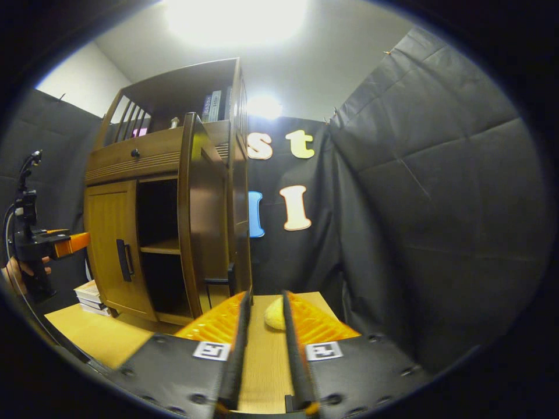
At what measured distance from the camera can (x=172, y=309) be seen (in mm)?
465

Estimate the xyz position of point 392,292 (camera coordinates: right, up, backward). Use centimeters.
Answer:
(52.4, -42.0, -66.3)

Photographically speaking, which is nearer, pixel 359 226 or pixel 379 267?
pixel 379 267

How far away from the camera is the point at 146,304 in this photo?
398mm

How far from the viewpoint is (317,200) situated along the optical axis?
1.26 metres

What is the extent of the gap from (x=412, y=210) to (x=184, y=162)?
0.70 meters

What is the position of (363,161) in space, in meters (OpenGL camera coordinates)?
(0.439, 0.284, -0.884)

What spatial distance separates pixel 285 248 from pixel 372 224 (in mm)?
579

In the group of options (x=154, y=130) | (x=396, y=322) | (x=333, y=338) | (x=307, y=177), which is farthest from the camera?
(x=307, y=177)

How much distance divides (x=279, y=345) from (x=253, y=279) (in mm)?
717

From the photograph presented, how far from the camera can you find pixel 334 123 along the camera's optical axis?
1.23 metres

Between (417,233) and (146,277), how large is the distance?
901 millimetres

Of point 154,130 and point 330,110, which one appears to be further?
point 330,110

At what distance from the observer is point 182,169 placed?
152mm

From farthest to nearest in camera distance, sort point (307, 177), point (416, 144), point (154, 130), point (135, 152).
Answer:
point (307, 177)
point (154, 130)
point (416, 144)
point (135, 152)

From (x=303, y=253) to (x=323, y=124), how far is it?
1168 mm

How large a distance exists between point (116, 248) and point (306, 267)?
1.10 metres

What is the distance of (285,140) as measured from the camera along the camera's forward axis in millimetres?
1307

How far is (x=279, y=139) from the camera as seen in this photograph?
130.0 cm

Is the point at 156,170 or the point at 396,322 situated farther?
the point at 396,322

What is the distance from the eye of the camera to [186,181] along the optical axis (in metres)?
0.15

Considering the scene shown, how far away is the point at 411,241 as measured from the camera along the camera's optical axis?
22.10 inches

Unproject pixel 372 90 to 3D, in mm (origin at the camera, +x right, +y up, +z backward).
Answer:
(482, 676, -673)
